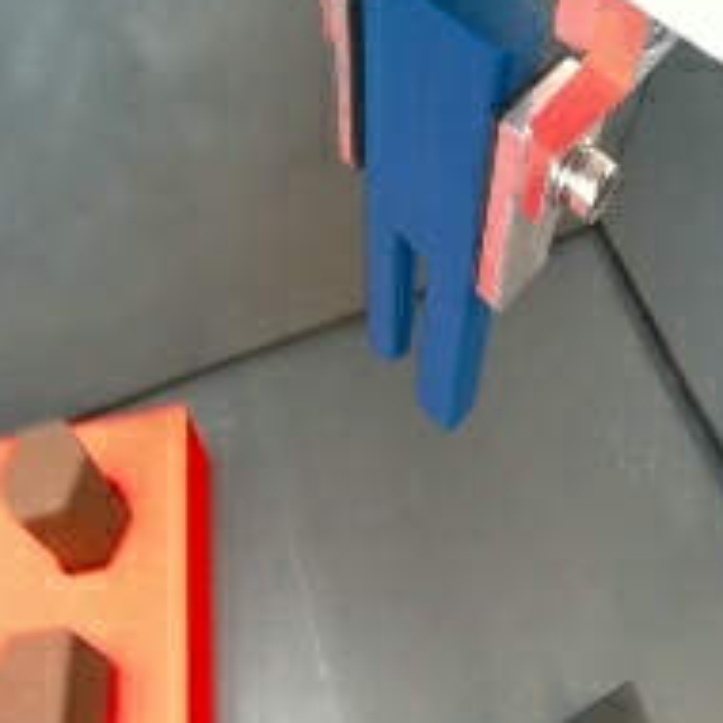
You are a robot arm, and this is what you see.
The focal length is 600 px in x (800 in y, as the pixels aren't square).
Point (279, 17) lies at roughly 33.4 cm from the camera.
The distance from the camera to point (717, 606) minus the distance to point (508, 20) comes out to 20.9 cm.
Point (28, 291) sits 33.6 cm from the camera.
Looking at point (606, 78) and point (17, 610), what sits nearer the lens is point (606, 78).
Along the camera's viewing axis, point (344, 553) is 33.0 cm out.
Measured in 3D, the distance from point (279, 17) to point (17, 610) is 25.8 cm.
